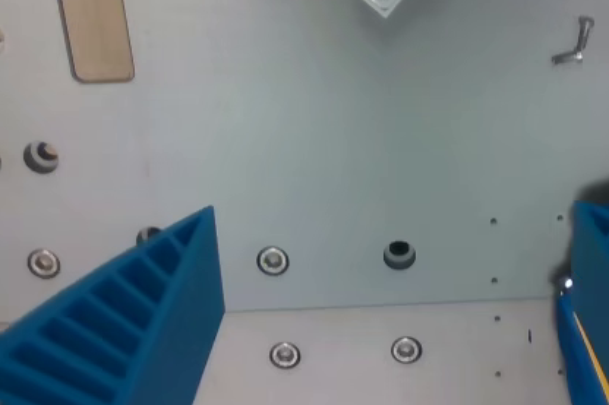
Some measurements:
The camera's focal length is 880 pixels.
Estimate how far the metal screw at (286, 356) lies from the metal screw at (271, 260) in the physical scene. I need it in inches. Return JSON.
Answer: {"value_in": 2.4}
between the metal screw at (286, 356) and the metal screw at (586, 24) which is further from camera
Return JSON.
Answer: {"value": "metal screw at (286, 356)"}
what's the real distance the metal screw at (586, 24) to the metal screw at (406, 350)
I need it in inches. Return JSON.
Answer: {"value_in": 8.2}
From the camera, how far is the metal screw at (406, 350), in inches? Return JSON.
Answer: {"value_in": 19.9}
